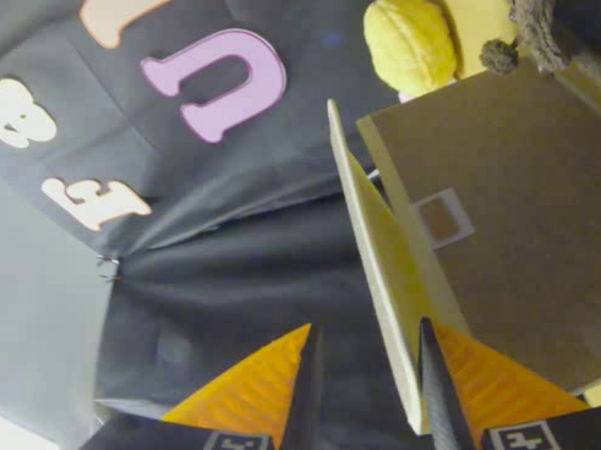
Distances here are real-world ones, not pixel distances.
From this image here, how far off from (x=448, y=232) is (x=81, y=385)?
179.8 cm

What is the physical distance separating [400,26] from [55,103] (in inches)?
37.54

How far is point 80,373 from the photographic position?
56.33 inches

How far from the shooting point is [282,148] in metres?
1.130

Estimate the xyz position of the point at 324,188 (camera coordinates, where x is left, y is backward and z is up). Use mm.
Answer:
(-73, -1207, 124)

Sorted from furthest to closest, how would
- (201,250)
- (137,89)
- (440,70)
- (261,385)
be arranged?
(201,250) → (137,89) → (440,70) → (261,385)

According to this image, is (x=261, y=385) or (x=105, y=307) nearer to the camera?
(x=261, y=385)

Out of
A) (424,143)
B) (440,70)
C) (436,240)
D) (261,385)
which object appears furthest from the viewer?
(440,70)

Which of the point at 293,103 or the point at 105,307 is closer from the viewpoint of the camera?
the point at 293,103

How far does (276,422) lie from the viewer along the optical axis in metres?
0.085

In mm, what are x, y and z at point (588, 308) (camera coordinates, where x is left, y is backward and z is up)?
(-129, -149, -51)

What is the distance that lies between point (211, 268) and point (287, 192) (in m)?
0.357

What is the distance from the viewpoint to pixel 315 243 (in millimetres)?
1084

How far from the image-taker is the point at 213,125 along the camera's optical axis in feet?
3.437

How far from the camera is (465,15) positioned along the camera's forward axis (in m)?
0.392

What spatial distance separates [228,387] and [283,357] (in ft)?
0.075

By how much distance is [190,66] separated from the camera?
886 mm

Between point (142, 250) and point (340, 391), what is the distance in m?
0.946

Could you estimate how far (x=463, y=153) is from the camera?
237 millimetres

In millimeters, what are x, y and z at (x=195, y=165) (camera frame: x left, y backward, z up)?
(320, -1169, 194)

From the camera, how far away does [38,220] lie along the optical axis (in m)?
1.358

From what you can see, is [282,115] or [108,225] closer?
[282,115]

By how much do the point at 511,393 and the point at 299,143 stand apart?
1082 millimetres
